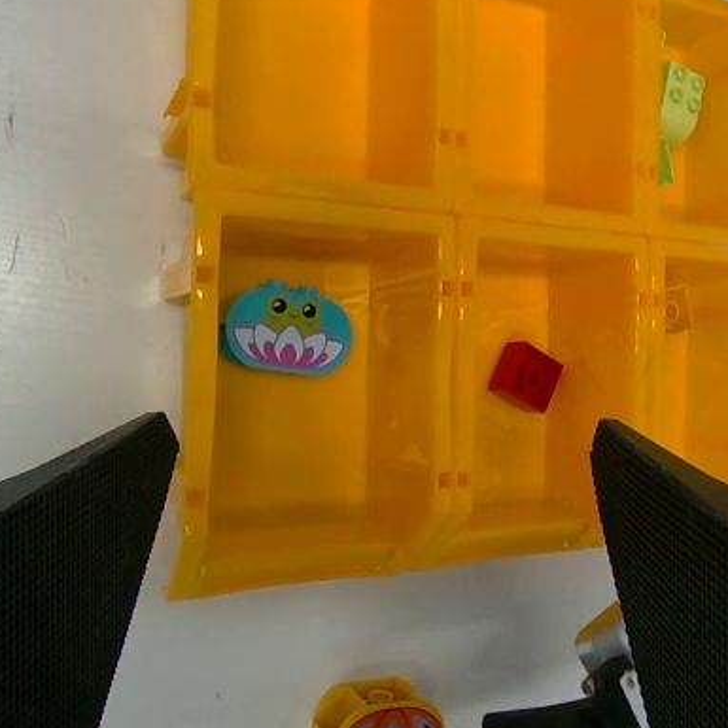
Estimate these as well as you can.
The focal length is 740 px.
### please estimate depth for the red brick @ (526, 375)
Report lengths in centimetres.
42.3 cm

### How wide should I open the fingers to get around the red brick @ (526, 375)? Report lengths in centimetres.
3.8 cm

